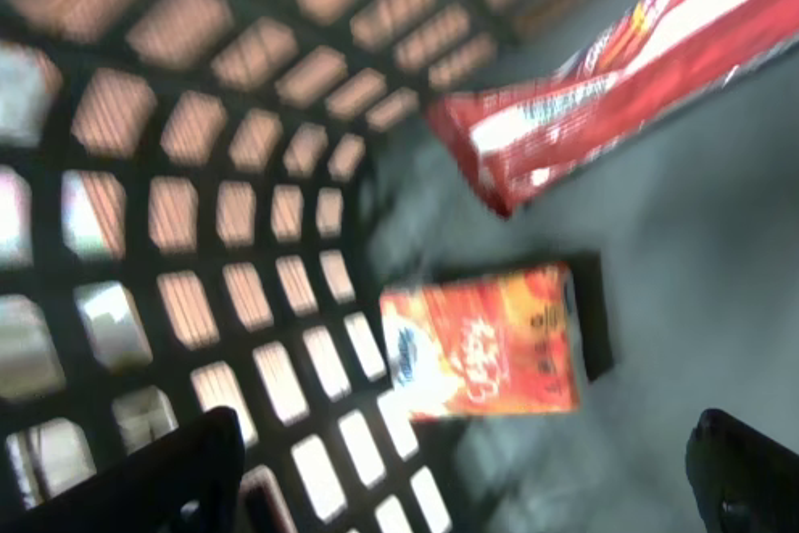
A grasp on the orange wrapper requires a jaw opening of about 4.8 cm.
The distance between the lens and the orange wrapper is 18.8 cm.
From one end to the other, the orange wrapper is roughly 7.3 cm.
